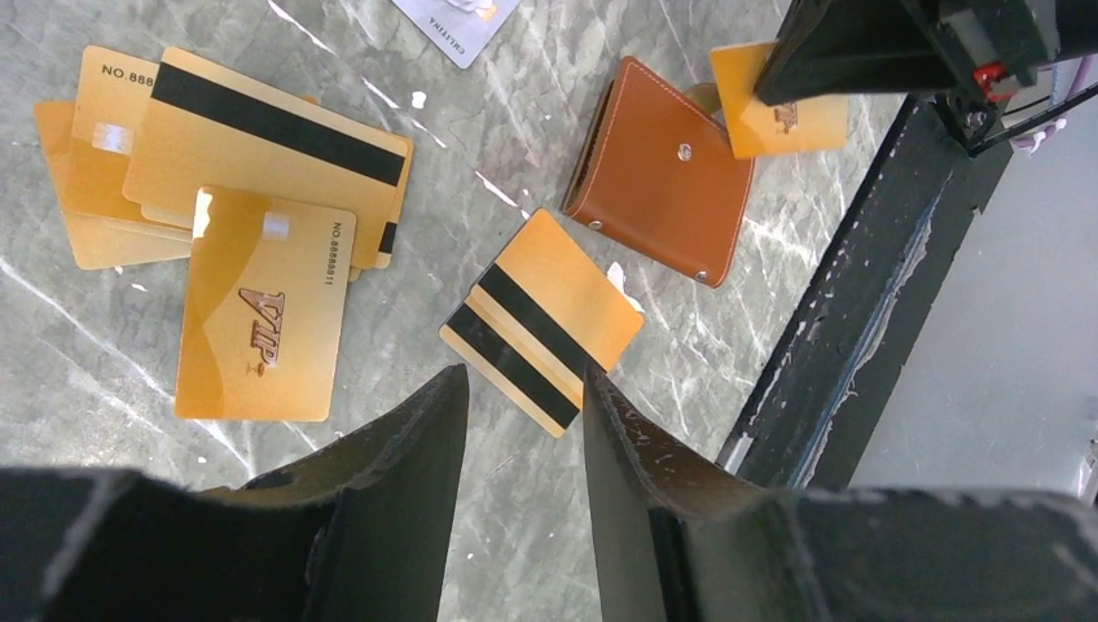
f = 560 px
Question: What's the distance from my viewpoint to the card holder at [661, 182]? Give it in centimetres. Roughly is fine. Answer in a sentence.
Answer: The depth is 28 cm.

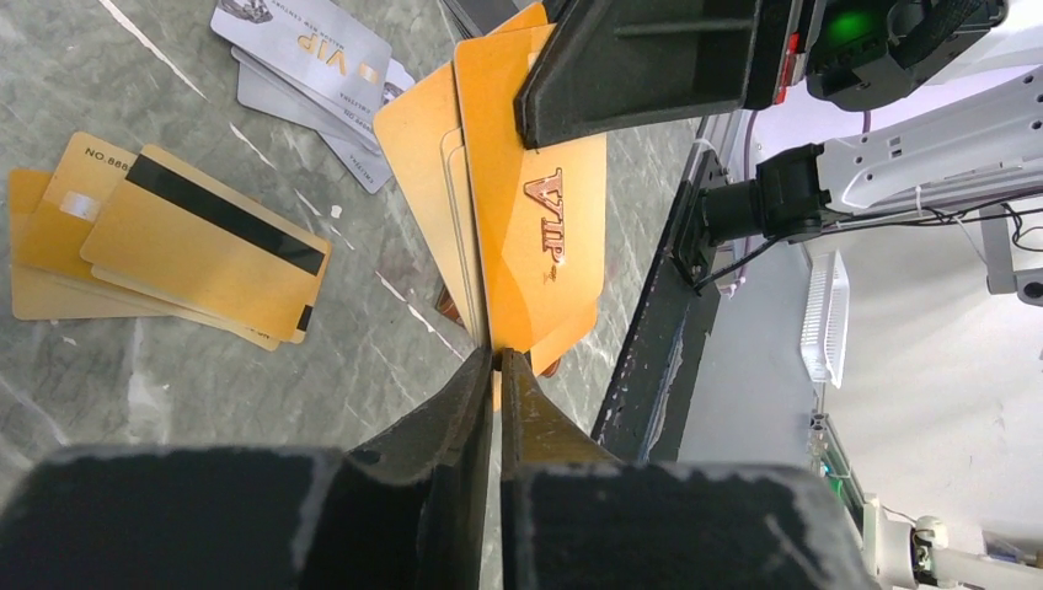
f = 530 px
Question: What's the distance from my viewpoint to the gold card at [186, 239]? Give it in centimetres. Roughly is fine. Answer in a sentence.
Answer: The depth is 22 cm.

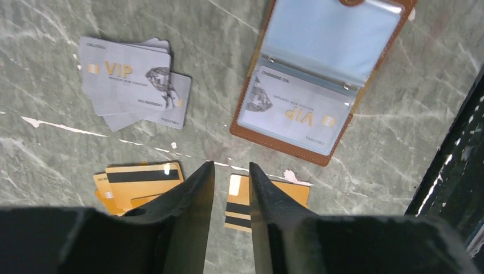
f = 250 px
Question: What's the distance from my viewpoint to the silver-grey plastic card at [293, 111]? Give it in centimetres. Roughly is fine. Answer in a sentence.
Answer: The depth is 23 cm.

